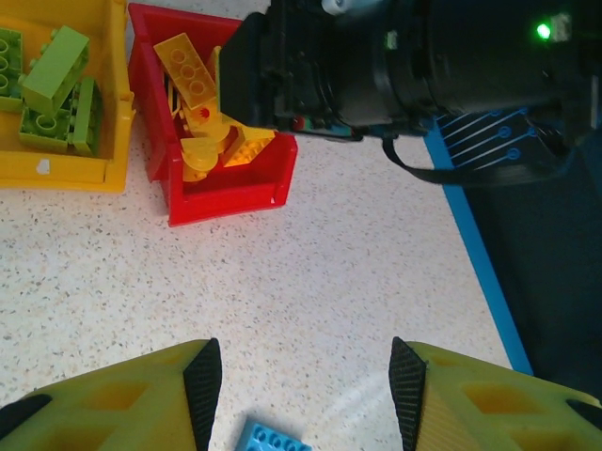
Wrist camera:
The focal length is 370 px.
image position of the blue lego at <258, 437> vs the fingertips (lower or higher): lower
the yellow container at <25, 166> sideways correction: 20cm to the left
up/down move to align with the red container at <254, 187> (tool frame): 5cm down
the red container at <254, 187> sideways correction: 5cm to the left
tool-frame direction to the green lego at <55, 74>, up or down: up
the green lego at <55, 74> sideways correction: 19cm to the left
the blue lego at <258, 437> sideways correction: 4cm to the left
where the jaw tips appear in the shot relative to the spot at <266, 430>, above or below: above
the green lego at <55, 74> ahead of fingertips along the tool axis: 22cm
